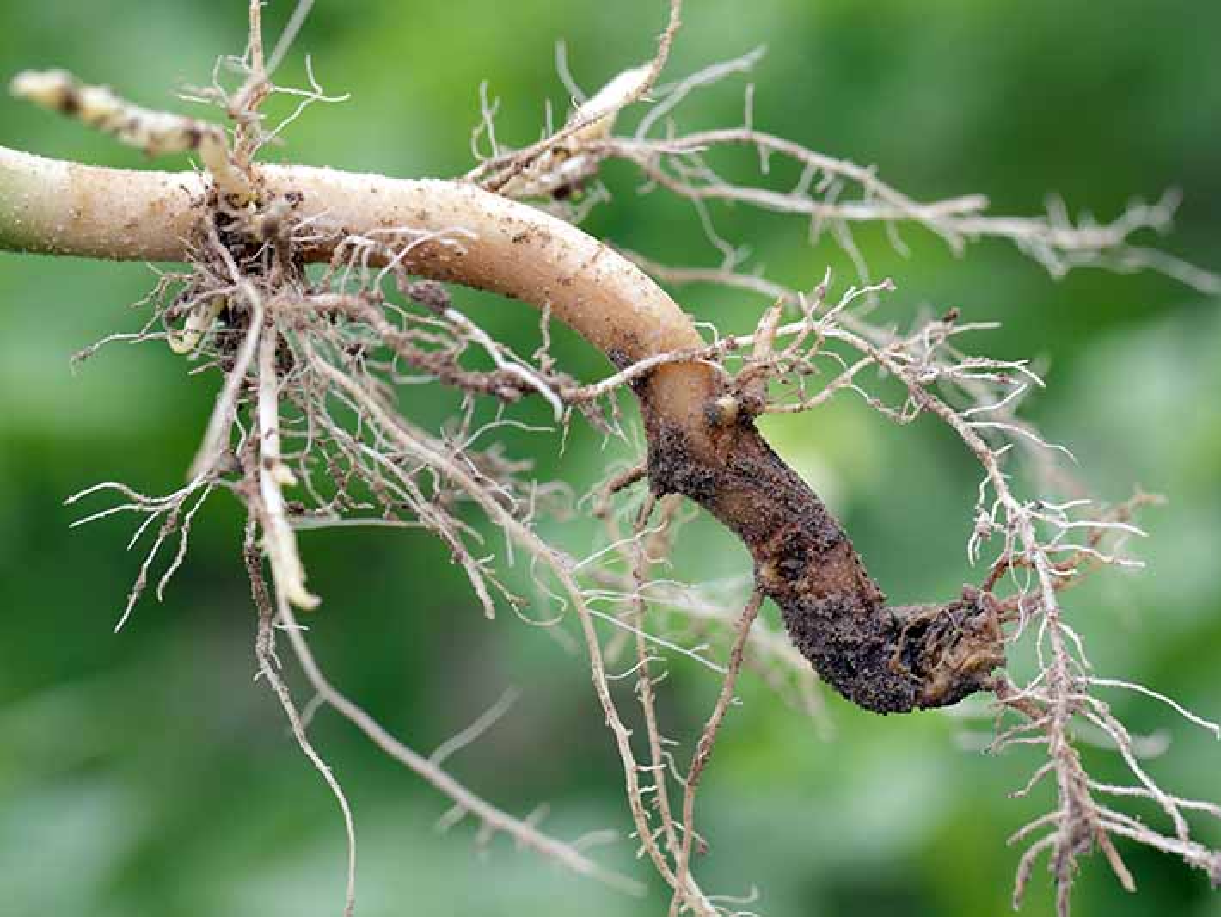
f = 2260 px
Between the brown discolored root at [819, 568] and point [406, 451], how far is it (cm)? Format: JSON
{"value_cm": 4.1}
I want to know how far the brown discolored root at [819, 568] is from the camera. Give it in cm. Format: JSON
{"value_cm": 21.5}
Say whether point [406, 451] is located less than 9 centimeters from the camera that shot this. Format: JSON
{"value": false}
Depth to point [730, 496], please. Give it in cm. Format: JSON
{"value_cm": 21.4}
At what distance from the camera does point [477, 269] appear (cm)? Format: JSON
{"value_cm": 21.9}
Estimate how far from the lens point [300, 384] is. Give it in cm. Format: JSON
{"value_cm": 22.3}
